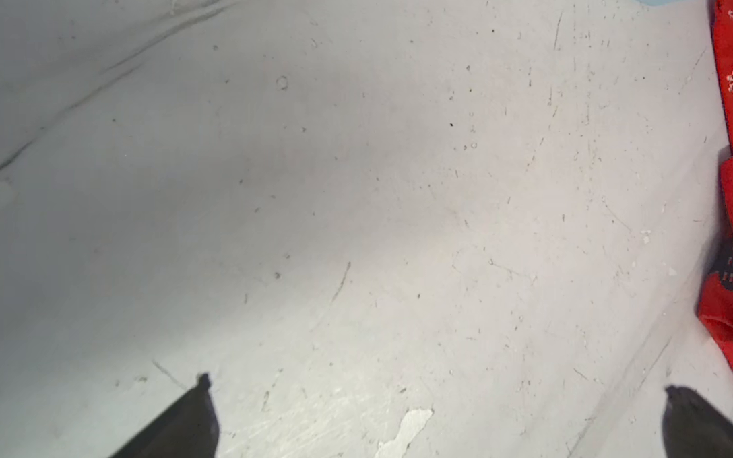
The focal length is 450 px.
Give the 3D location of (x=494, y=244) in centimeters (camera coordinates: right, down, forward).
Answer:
(5.7, 0.6, 19.7)

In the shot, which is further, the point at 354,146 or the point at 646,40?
the point at 646,40

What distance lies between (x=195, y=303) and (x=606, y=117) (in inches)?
8.31

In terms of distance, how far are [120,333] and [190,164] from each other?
4.6 cm

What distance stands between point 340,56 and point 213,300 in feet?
0.278

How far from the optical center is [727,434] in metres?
0.076

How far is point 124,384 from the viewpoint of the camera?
144mm

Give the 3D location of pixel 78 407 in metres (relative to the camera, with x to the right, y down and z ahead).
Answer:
(-0.072, 0.041, 0.141)

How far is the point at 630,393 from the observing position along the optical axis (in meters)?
0.249

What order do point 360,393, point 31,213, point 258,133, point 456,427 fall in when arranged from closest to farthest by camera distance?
point 31,213
point 258,133
point 360,393
point 456,427

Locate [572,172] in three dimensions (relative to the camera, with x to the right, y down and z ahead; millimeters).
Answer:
(105, -26, 217)

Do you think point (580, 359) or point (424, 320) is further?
point (580, 359)

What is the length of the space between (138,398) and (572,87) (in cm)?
21.1

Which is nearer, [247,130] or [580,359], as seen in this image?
[247,130]

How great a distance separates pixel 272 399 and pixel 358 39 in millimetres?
117

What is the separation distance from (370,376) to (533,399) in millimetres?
88

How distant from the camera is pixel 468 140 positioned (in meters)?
0.187

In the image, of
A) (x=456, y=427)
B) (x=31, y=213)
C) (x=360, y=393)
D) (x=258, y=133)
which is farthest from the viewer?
(x=456, y=427)

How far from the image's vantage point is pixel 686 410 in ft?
0.286

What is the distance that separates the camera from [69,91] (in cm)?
13.1

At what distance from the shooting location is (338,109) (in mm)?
162

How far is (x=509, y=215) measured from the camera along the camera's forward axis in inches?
7.87

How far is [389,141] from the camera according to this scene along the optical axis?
17.1cm
